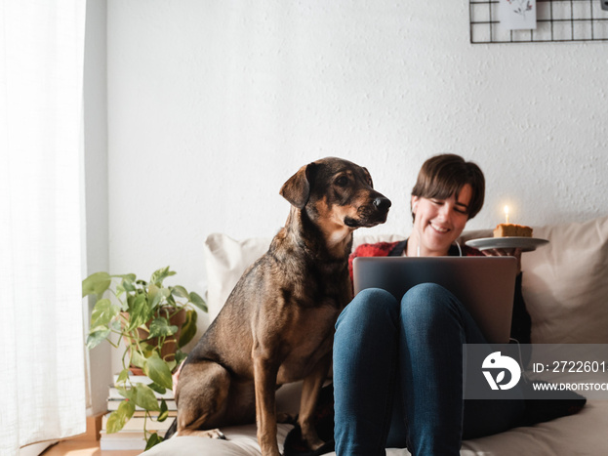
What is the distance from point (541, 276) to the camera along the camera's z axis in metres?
1.67

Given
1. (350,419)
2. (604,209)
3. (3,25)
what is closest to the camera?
(350,419)

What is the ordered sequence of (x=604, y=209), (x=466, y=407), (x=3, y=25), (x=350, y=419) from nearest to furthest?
1. (x=350, y=419)
2. (x=466, y=407)
3. (x=3, y=25)
4. (x=604, y=209)

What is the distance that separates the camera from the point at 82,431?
173cm

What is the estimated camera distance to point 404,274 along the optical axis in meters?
1.19

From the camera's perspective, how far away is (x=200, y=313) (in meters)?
2.12

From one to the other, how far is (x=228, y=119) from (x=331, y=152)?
45 cm

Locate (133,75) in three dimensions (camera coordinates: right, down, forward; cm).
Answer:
(-73, -65, 224)

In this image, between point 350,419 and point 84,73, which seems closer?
point 350,419

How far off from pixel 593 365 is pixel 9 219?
70.1 inches

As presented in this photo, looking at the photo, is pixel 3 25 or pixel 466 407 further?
pixel 3 25

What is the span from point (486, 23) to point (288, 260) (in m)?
1.39

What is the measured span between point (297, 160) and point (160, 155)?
578mm

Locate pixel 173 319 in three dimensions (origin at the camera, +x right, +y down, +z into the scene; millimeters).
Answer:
(-489, 343, 1974)

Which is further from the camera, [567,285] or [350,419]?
[567,285]

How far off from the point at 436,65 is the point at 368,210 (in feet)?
3.57

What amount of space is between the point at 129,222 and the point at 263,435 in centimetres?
126

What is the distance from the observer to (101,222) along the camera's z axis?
7.16ft

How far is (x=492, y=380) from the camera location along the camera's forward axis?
1.24 m

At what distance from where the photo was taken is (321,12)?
2179 mm

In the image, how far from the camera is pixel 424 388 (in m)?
1.01

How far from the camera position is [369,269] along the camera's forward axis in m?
1.19

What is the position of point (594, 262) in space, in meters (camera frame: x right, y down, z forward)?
(0.93, 0.11, 1.67)
